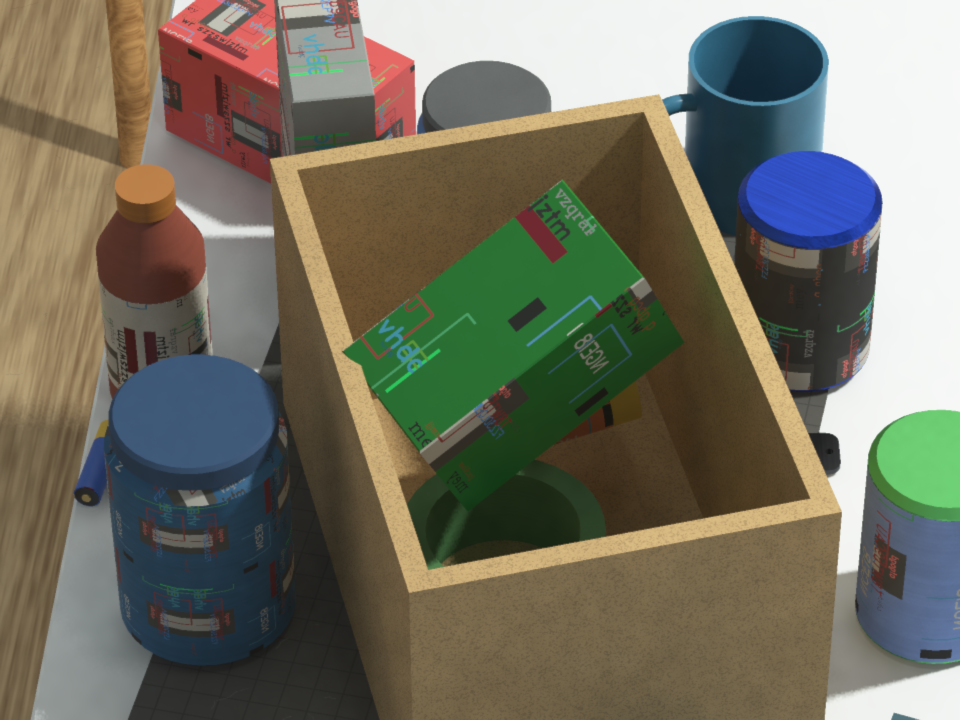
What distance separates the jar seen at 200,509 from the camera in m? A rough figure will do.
About 1.8m

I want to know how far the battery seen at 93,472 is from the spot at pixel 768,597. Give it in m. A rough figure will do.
About 0.4m

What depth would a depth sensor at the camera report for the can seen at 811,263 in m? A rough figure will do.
About 2.0m

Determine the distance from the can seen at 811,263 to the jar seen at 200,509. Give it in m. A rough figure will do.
About 0.4m

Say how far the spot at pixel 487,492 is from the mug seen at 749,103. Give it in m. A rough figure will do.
About 0.3m

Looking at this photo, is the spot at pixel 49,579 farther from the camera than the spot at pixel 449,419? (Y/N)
Y

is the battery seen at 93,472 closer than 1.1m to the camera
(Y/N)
N

